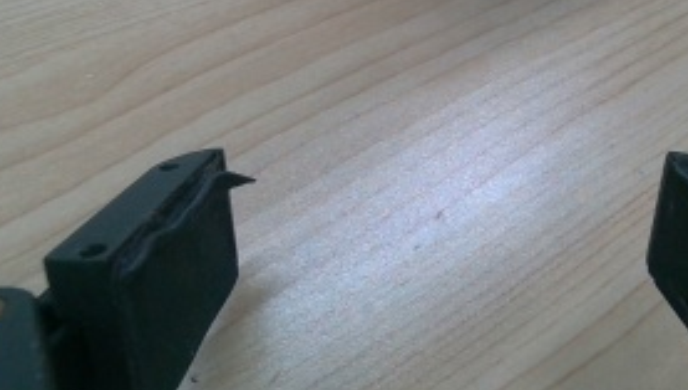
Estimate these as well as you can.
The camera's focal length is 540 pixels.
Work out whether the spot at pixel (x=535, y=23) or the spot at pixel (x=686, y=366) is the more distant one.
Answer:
spot at pixel (x=535, y=23)
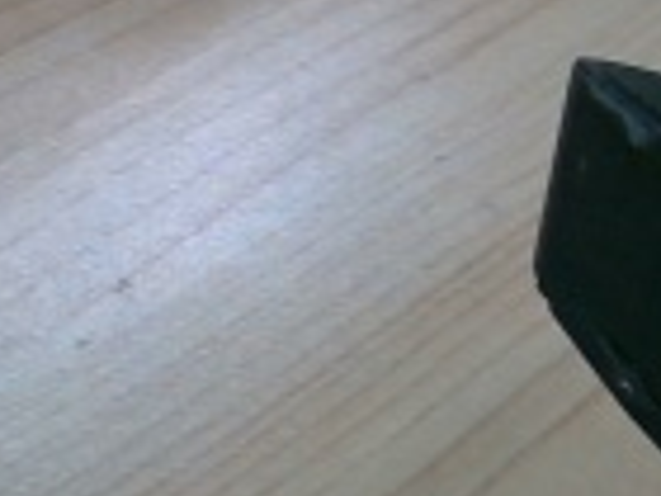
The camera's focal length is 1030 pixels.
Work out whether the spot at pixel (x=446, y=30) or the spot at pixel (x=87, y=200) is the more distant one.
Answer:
spot at pixel (x=446, y=30)
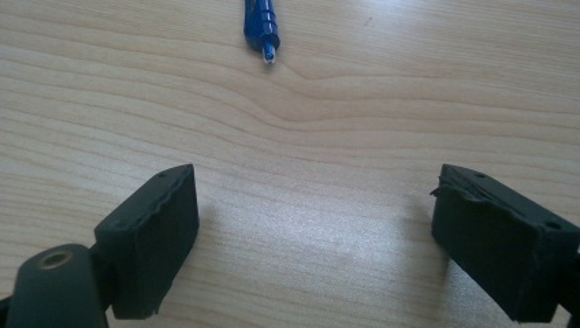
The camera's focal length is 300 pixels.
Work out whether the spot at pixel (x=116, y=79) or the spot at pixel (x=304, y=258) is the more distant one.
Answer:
spot at pixel (x=116, y=79)
